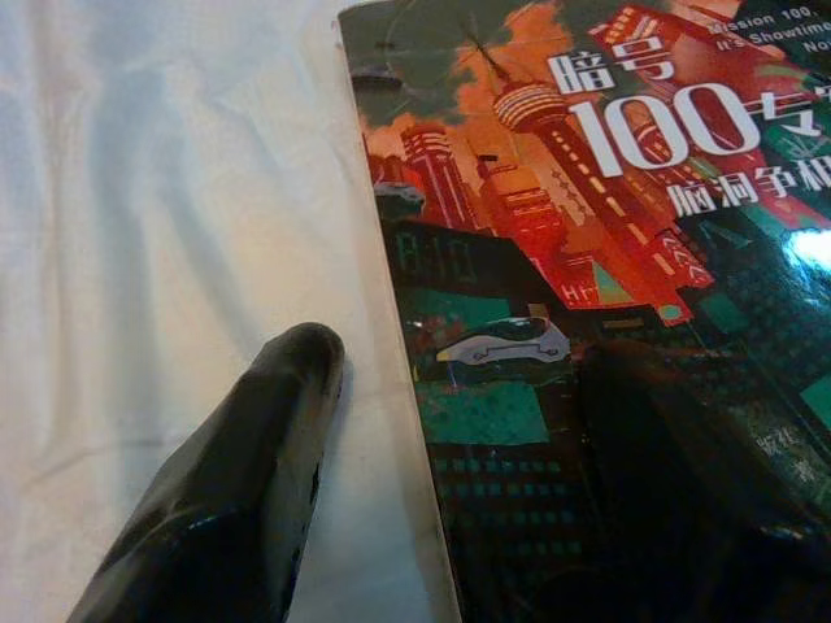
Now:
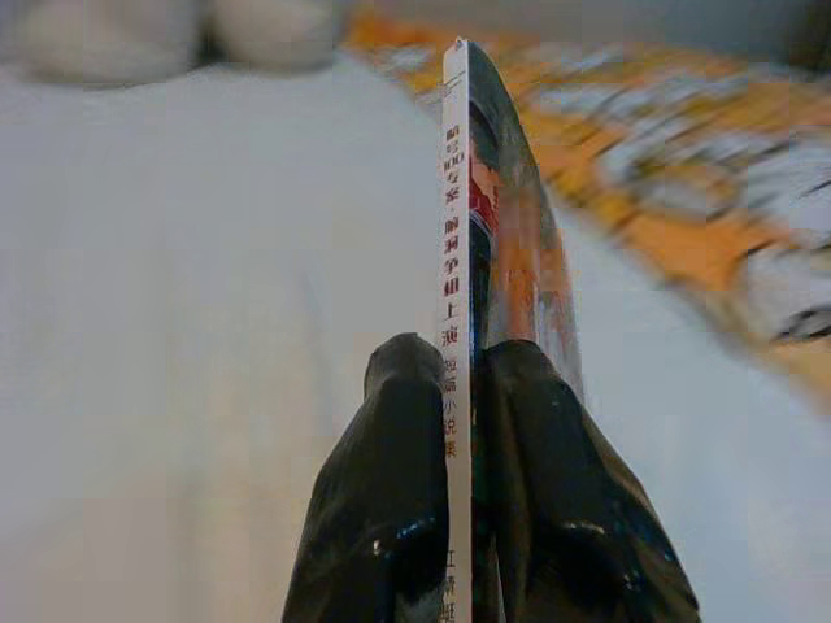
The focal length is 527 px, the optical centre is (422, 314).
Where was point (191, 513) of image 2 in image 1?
out of view
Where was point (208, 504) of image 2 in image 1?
out of view
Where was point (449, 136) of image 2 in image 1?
moved
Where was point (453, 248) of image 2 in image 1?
moved
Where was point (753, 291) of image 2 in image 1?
out of view
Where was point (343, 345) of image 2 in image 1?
out of view
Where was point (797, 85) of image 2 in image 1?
out of view
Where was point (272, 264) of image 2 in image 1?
out of view
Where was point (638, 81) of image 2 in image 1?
out of view
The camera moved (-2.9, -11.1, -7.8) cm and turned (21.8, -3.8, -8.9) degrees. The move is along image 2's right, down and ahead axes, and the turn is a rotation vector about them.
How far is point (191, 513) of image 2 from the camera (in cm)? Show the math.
Same point in image 1: out of view, so can't triangulate
Depth ≈ 25.2 cm
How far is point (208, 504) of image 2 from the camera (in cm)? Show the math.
Same point in image 1: out of view, so can't triangulate
Depth ≈ 25.6 cm
